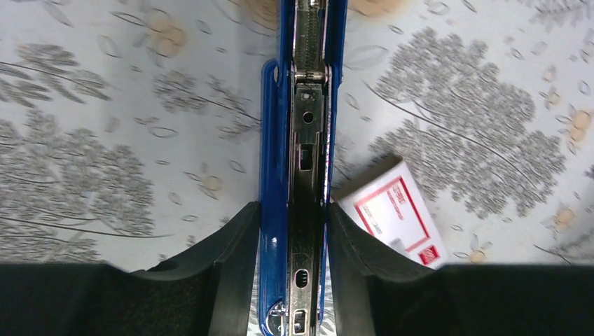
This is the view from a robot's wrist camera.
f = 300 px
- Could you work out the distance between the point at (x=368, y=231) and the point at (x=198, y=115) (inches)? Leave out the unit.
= 3.9
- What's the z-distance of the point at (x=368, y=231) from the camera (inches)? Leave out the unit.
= 6.0
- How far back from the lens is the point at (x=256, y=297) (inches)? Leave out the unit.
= 6.1
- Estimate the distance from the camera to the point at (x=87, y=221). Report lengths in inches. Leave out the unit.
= 5.5
